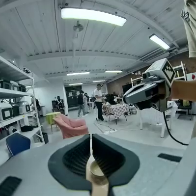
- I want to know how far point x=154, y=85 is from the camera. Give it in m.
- 0.186 m.
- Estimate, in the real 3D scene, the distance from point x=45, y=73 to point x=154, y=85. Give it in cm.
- 496.9 cm.
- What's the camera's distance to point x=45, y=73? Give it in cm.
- 368.3 cm.
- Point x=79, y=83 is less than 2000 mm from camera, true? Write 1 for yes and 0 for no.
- 0
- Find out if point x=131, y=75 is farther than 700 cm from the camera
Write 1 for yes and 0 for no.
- 0
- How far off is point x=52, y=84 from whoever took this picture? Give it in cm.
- 466.6 cm.
